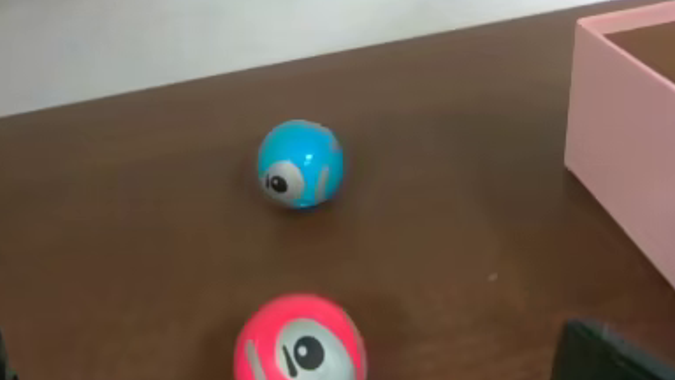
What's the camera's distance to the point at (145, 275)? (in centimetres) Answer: 36.3 centimetres
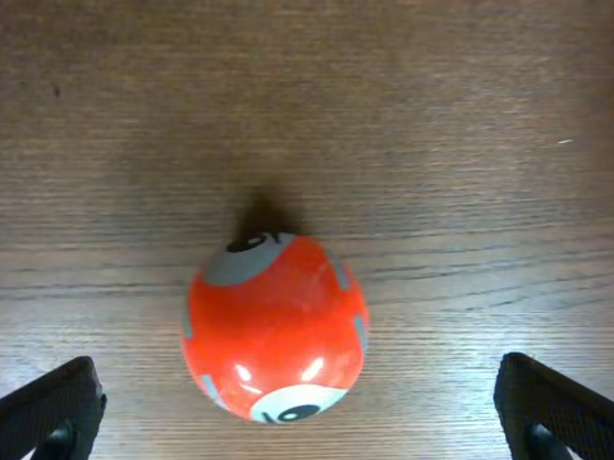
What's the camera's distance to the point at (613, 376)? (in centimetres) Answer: 18.7 centimetres
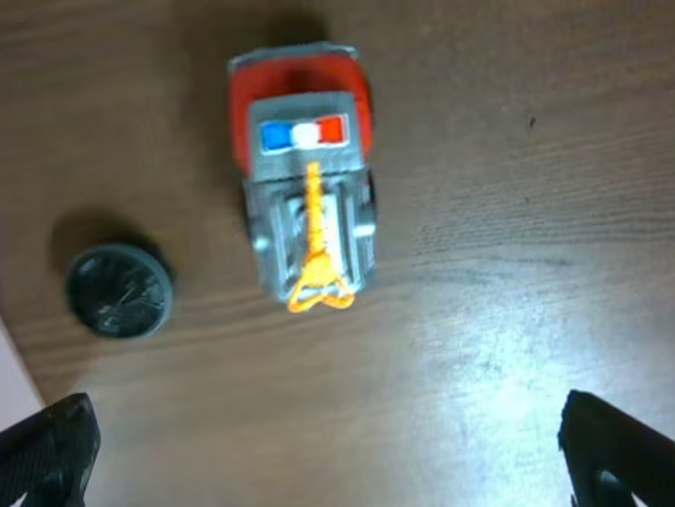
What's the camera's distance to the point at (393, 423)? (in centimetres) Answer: 29.1 centimetres
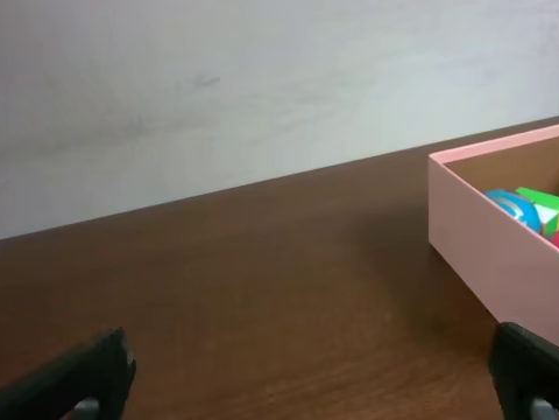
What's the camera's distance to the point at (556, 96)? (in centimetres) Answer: 61.7 centimetres
